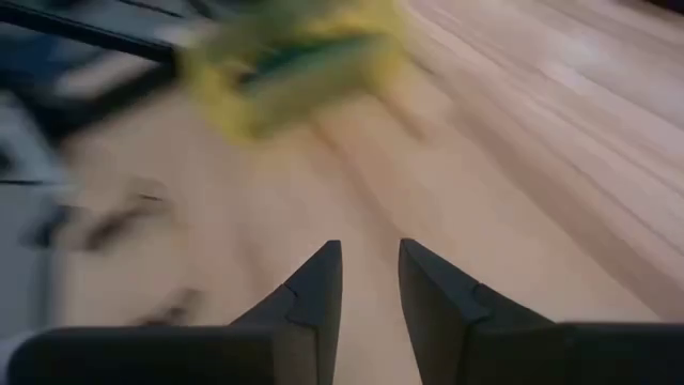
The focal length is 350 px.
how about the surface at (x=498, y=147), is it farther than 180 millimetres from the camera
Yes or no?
Yes.
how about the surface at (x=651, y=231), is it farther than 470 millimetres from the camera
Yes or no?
No.
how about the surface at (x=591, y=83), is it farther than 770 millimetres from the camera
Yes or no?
No.
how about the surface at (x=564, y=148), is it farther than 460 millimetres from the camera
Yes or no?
No.
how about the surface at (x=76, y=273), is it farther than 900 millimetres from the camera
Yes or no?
No.
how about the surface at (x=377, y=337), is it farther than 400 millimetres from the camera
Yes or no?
No.
